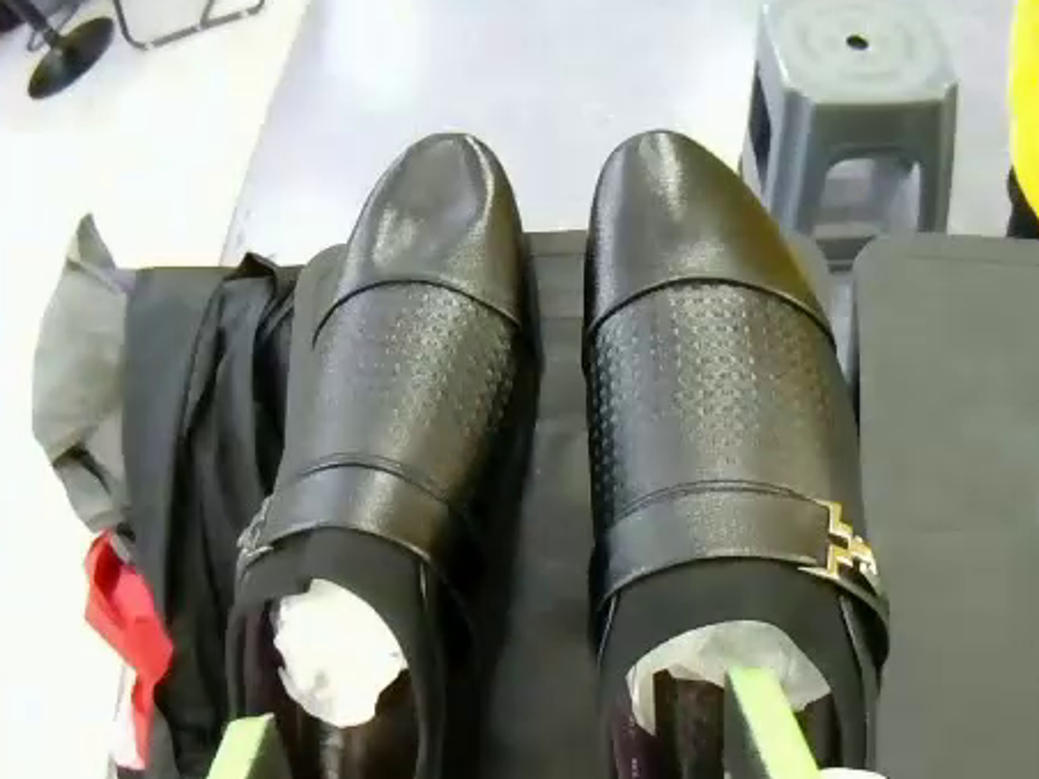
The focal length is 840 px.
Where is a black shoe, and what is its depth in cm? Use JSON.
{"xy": [410, 336], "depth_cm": 26.7}
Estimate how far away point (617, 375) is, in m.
0.253
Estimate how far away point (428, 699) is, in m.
0.225
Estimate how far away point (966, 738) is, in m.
0.257
